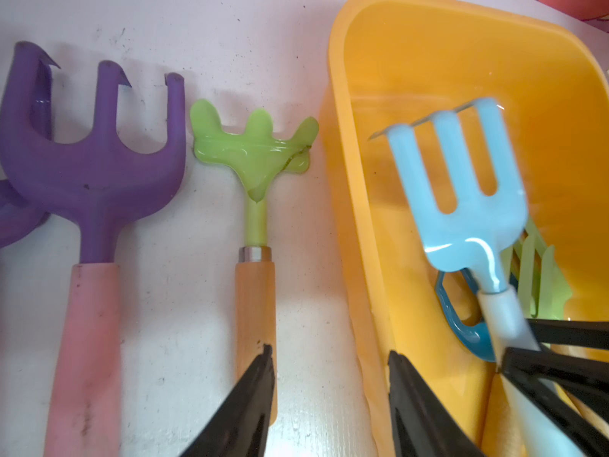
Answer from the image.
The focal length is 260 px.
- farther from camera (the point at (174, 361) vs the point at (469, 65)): point at (469, 65)
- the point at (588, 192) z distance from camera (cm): 18.8
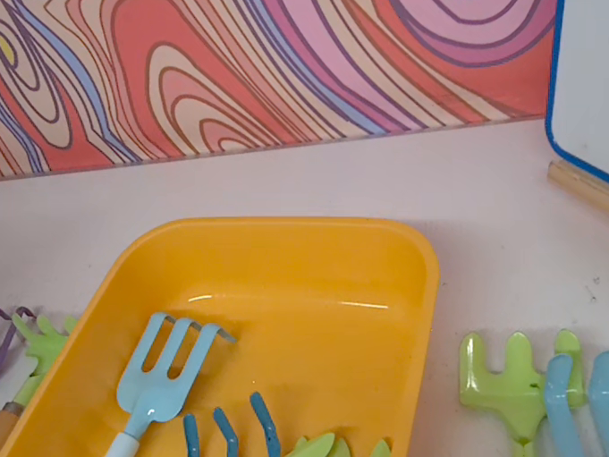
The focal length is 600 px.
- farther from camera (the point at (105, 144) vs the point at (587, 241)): point at (105, 144)
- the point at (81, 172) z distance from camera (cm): 77.7
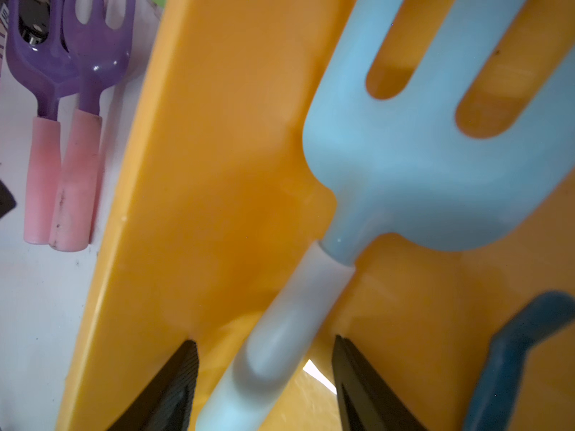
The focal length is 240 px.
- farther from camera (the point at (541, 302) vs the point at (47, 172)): point at (47, 172)
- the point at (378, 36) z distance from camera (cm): 7.3
